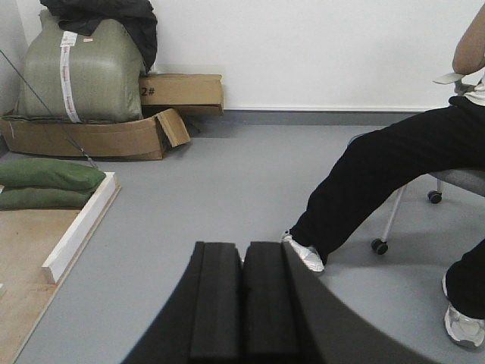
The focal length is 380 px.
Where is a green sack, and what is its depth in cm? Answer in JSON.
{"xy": [27, 172], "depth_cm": 164.0}
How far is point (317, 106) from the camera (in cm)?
248.6
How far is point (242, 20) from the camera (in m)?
2.231
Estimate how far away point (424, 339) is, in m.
1.123
